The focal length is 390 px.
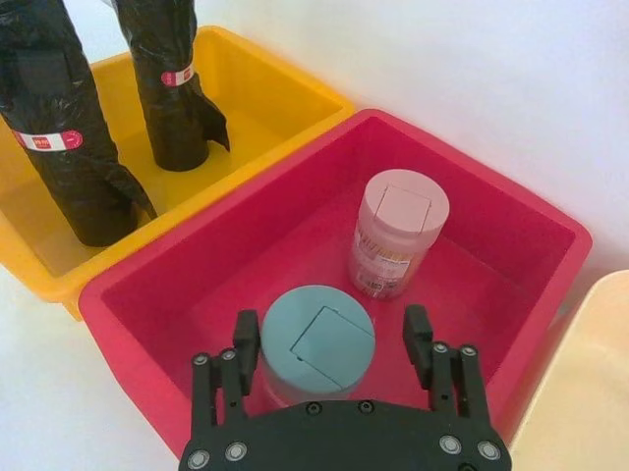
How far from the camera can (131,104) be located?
0.330 meters

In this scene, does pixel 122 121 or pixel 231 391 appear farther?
pixel 122 121

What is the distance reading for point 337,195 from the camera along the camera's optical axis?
0.320 m

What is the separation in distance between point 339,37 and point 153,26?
0.138m

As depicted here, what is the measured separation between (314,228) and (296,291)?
13.6 centimetres

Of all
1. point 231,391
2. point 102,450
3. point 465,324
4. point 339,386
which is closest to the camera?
point 231,391

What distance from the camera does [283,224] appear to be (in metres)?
0.279

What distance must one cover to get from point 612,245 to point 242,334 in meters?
0.240

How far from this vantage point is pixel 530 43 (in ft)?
0.709

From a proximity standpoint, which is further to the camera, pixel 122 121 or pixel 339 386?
pixel 122 121

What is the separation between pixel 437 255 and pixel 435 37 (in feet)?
0.498

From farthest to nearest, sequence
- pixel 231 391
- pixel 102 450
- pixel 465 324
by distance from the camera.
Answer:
pixel 465 324 → pixel 102 450 → pixel 231 391

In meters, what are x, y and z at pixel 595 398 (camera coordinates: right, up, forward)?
(0.176, -0.103, 0.241)

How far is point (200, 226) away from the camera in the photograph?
210 millimetres

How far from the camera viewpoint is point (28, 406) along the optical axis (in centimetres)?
21.4

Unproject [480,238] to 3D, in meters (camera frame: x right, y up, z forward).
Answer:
(0.121, -0.003, 0.283)

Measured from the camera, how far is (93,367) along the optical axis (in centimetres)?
22.6

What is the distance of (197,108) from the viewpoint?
0.291m

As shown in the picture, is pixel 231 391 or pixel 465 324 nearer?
pixel 231 391

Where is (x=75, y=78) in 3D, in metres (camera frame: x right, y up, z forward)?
(-0.120, 0.078, 0.191)

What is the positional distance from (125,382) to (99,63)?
0.258 meters

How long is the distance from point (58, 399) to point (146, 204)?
129 millimetres

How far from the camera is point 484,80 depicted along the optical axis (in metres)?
0.245
